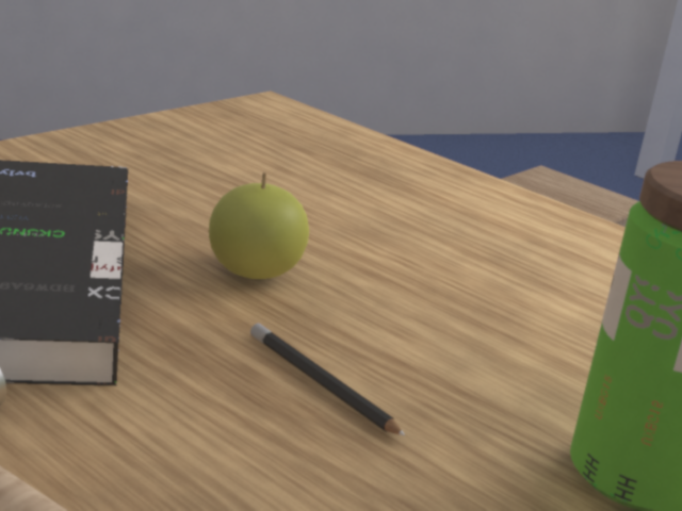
The pencil at pixel (326, 380) — depth?
approx. 22.4 inches
Which of these is closer to the viewer: the jar at pixel (677, 338) or the point at (75, 373)?
the jar at pixel (677, 338)
what depth is the point at (254, 236) at
approx. 25.5 inches
Quick one: the point at (128, 310) nearer the lens than the point at (107, 78)? (yes/no)
yes
I want to know how far the jar at pixel (677, 338) is from the pencil at pixel (326, 380).
approx. 7.2 inches
Say the depth of the point at (291, 216).
approx. 25.8 inches
